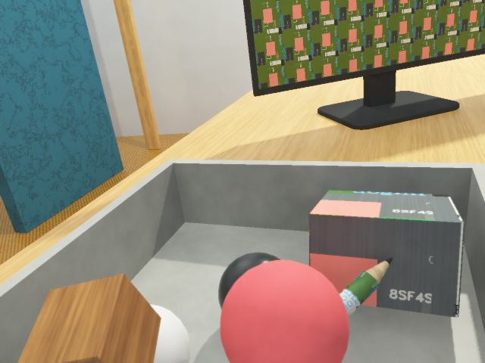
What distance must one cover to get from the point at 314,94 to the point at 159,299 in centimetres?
75.6

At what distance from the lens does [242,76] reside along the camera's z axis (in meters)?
2.96

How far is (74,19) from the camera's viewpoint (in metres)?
2.19

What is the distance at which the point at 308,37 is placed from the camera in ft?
2.25

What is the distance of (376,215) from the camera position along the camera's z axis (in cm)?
26.6

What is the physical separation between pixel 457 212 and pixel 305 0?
1.668ft

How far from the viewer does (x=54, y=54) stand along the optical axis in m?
2.08

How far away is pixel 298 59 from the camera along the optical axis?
694 mm

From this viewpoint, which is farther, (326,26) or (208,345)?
(326,26)

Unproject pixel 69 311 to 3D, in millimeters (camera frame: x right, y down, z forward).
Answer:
(-82, 62, 193)

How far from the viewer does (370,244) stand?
26.6 centimetres

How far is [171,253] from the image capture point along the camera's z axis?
1.317 ft

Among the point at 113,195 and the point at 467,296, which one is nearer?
the point at 467,296

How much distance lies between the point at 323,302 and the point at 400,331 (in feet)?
0.39

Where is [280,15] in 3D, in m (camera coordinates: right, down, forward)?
(0.061, -0.270, 0.660)

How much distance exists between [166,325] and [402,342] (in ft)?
0.51

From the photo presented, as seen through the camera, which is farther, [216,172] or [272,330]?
[216,172]
